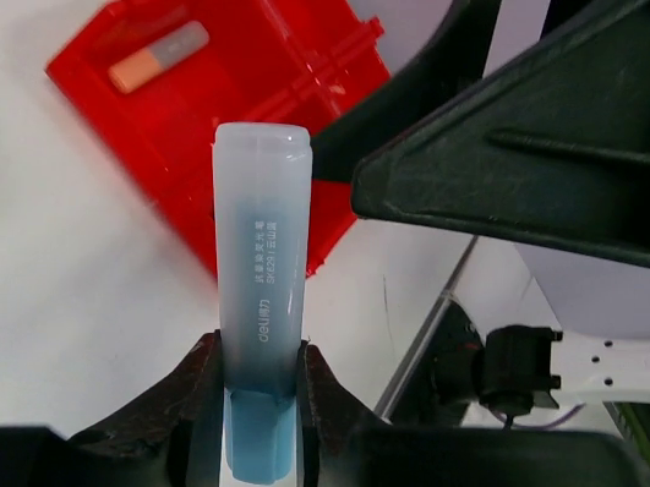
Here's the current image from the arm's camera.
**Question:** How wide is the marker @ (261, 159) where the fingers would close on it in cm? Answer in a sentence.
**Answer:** The breadth of the marker @ (261, 159) is about 2.2 centimeters.

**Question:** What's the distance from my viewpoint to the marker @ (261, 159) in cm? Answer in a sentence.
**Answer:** From the lens, the marker @ (261, 159) is about 11.0 centimeters away.

